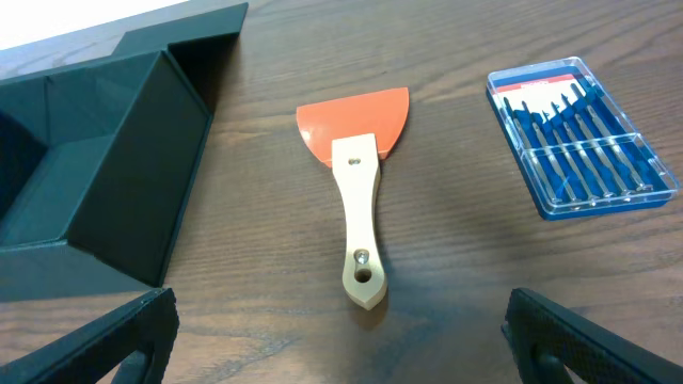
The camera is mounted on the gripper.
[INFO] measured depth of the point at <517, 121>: 256mm
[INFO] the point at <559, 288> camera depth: 189mm
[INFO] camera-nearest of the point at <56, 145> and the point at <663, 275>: the point at <663, 275>
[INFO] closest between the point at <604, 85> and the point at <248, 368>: the point at <248, 368>
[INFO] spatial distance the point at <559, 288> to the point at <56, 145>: 478mm
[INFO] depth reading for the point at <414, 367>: 182mm
